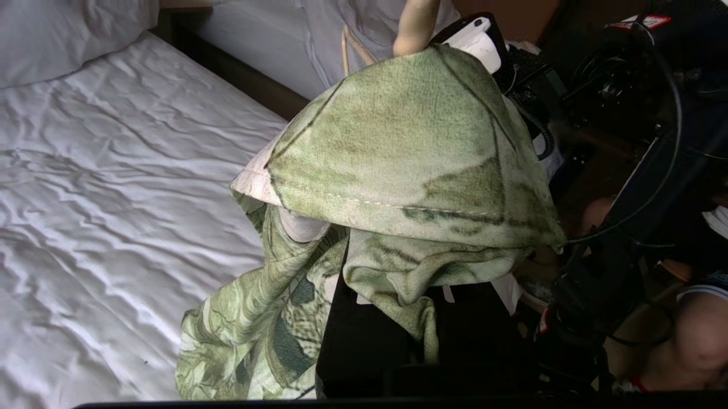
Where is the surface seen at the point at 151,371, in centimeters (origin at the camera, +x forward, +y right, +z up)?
(42.4, -24.8, -19.1)

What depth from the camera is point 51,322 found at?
0.439 metres

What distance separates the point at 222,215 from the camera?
0.628m

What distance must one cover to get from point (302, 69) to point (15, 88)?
866mm

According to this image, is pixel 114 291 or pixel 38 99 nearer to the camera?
pixel 114 291

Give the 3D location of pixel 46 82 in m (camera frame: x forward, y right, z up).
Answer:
(0.783, -0.681, 0.273)

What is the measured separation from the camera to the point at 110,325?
1.480ft

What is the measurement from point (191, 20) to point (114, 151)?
131.0 cm

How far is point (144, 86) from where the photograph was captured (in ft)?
2.810

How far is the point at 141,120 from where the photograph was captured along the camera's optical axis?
0.764m

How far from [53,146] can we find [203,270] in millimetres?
389

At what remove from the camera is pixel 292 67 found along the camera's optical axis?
56.53 inches

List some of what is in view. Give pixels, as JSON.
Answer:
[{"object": "person", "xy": [699, 335]}]

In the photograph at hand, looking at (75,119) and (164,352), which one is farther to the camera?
(75,119)

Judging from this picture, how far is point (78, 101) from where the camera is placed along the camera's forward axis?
0.757 metres

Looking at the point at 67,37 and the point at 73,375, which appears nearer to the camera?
the point at 73,375

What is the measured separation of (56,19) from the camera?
2.560ft

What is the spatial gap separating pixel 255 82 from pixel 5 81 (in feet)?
3.222
